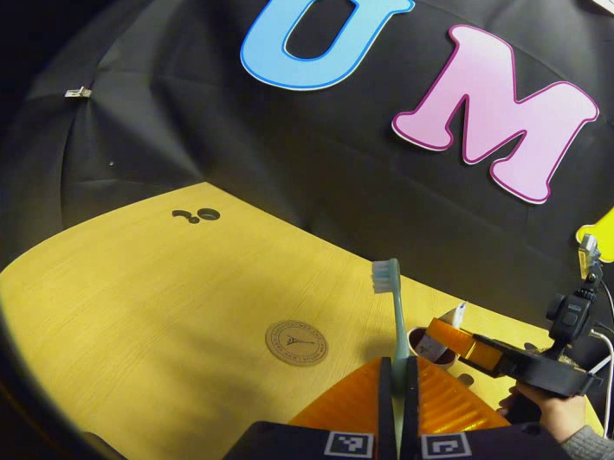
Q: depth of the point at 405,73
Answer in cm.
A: about 41.0 centimetres
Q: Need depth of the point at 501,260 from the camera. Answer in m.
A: about 0.507 metres
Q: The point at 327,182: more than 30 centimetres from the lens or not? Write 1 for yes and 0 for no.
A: 1
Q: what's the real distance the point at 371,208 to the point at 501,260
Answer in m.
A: about 0.331 metres
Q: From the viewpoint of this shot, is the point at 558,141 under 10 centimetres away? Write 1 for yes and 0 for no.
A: 0
